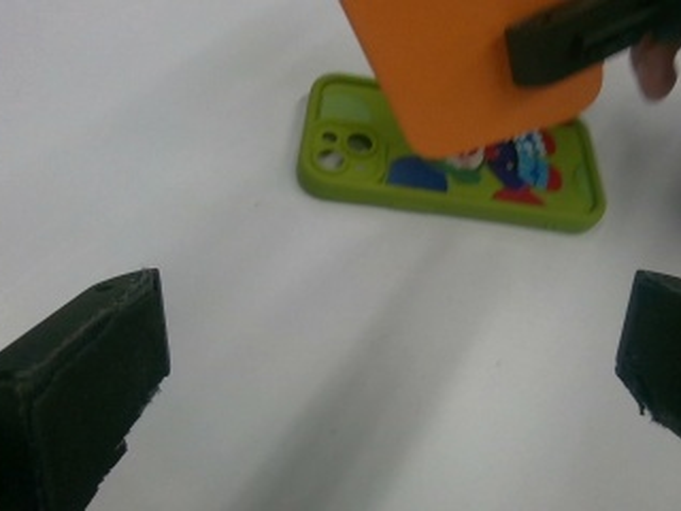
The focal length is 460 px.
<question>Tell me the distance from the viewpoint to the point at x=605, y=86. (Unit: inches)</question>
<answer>Maybe 11.1 inches.</answer>
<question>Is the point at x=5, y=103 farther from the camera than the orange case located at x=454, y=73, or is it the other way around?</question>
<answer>It's the point at x=5, y=103.</answer>
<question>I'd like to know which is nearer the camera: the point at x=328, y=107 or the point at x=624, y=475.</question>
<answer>It looks like the point at x=624, y=475 is nearer.</answer>
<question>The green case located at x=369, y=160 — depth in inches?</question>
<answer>I'd say 8.6 inches.</answer>
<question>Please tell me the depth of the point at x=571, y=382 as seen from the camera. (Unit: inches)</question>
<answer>Depth: 7.5 inches.</answer>
